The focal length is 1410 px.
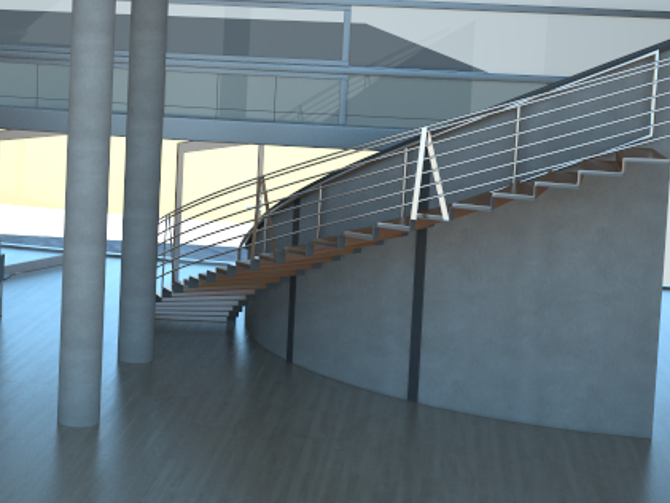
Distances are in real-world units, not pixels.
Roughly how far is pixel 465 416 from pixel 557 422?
837mm

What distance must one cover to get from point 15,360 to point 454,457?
4.80 meters

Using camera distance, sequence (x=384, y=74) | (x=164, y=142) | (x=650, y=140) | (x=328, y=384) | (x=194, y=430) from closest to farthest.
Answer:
(x=650, y=140) < (x=194, y=430) < (x=328, y=384) < (x=384, y=74) < (x=164, y=142)

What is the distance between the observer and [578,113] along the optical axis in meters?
13.0

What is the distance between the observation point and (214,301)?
1590 centimetres

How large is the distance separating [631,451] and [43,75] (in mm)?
9334

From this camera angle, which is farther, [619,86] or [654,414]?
[654,414]

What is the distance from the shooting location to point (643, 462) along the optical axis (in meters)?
12.7

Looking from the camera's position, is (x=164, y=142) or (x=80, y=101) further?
(x=164, y=142)

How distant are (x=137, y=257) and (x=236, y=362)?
5.13ft

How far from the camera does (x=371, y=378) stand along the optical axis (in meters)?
14.3

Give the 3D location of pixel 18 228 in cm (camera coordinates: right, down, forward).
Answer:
(-426, -29, 1880)

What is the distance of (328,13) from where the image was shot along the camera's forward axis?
1803cm

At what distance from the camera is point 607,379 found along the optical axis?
13356mm

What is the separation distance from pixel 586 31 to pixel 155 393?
7.94 meters

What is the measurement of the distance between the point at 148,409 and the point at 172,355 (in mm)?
2044

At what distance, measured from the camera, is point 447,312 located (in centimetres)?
1371

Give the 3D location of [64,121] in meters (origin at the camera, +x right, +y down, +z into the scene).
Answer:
(-3.53, -1.68, 18.18)

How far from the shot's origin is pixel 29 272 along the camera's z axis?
62.3 feet

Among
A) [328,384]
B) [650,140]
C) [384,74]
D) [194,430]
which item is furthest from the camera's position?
[384,74]

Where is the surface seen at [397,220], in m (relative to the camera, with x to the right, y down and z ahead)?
(0.55, -0.28, 12.79)

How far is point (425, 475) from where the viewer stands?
11.9 metres

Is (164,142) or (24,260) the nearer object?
(24,260)
